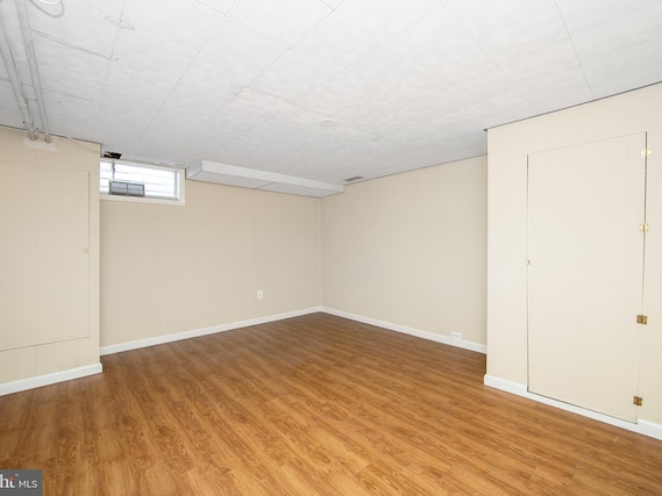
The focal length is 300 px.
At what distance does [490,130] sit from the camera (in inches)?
119

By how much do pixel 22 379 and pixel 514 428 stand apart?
467 centimetres

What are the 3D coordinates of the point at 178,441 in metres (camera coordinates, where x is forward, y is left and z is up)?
(2.24, 1.14, -1.46)

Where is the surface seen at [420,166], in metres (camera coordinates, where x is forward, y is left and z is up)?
(4.57, -1.38, 1.26)

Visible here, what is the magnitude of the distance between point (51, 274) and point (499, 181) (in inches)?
190

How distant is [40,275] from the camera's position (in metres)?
3.18

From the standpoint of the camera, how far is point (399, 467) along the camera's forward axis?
6.39 ft

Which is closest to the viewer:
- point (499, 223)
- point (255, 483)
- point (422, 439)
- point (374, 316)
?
point (255, 483)

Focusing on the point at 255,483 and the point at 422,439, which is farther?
the point at 422,439

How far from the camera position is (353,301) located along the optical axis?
230 inches

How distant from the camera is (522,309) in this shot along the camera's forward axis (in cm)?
286

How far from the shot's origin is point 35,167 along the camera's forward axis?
3.16 meters

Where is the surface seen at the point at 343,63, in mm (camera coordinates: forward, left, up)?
(1949, -84, 1214)

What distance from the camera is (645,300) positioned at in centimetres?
225

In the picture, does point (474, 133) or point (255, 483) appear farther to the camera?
point (474, 133)

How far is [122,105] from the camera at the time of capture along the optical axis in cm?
255

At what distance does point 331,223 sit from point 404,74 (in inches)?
170

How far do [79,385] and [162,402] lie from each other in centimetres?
113

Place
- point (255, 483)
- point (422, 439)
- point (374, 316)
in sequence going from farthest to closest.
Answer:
point (374, 316) > point (422, 439) > point (255, 483)

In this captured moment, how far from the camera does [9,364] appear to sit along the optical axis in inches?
119

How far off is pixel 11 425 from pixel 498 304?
14.5ft

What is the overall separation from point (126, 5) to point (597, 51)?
8.80 ft

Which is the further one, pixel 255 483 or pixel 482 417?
pixel 482 417
